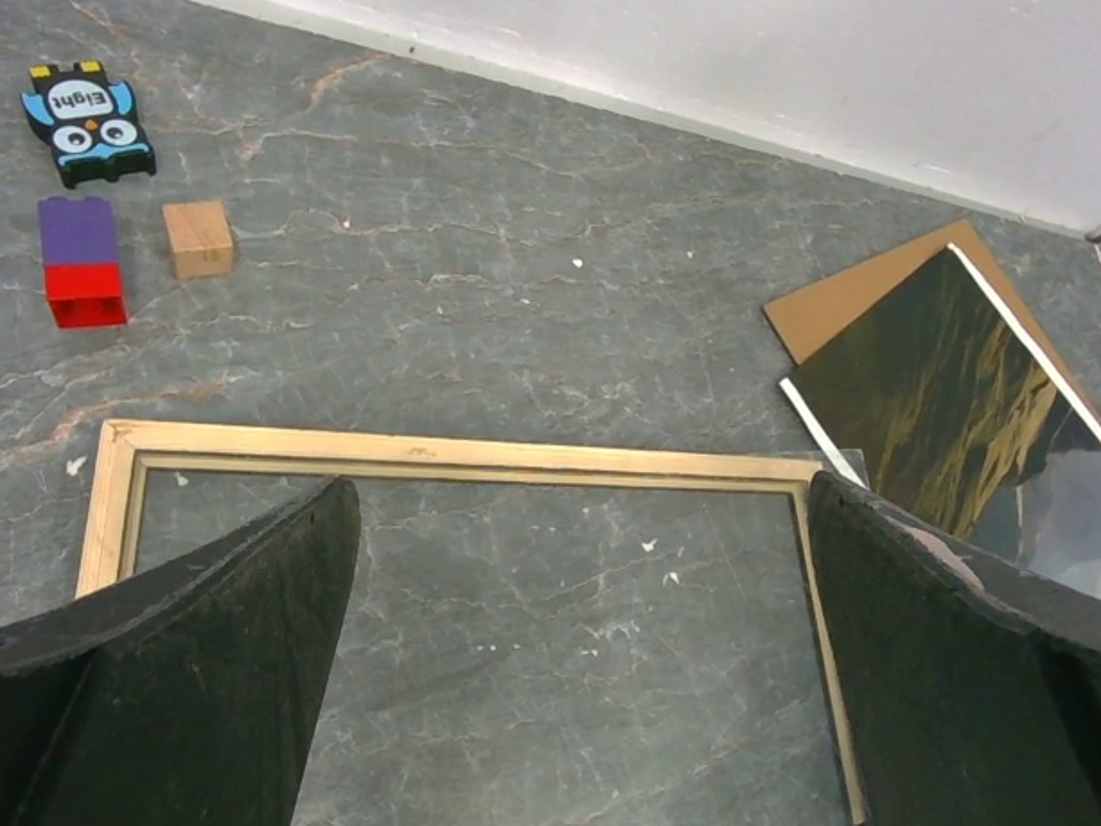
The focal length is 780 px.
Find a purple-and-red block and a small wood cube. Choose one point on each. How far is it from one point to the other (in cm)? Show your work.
Purple-and-red block: at (78, 234), depth ~ 38.8 cm
Small wood cube: at (194, 219), depth ~ 41.9 cm
Offset across the image ~ 4.6 cm
Depth offset = 41.9 - 38.8 = 3.1 cm
Straight-line distance = sqrt(offset across the image**2 + depth offset**2) = sqrt(4.6**2 + 3.1**2) = 5.5 cm
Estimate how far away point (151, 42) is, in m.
0.479
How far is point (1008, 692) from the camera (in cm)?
7.8
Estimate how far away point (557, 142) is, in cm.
58.3
